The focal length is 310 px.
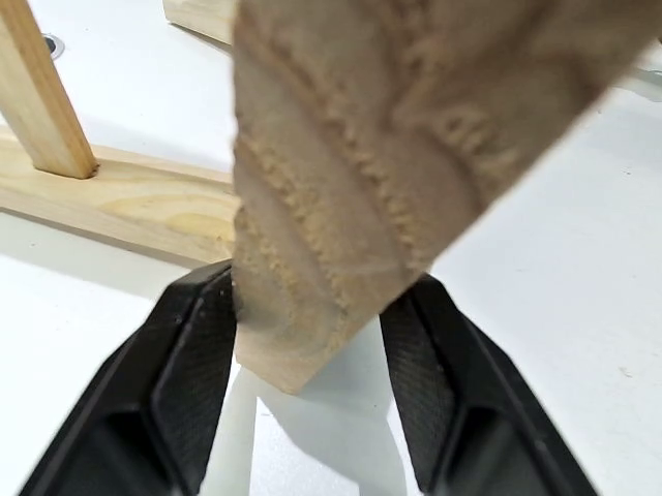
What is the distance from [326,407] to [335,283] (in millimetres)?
74

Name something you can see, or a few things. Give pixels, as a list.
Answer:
- thin crossbar (37, 92)

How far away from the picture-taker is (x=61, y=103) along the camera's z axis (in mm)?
114

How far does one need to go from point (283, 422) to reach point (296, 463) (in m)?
0.014

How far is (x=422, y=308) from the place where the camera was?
65 mm

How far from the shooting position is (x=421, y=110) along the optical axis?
44 mm

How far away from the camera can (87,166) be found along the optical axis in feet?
0.435

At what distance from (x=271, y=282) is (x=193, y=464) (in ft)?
0.131

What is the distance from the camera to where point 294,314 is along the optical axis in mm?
75

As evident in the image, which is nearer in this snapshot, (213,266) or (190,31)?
(213,266)

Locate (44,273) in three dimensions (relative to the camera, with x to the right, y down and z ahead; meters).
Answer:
(-0.124, 0.006, 0.137)

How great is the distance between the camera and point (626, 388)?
133 millimetres

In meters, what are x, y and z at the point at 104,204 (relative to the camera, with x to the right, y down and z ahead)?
(-0.090, -0.023, 0.127)

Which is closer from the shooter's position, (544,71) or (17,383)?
(544,71)

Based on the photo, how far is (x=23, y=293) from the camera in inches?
5.18

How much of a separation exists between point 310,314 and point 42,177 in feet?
0.465

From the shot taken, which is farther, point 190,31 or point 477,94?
point 190,31

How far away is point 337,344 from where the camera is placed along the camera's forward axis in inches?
2.99
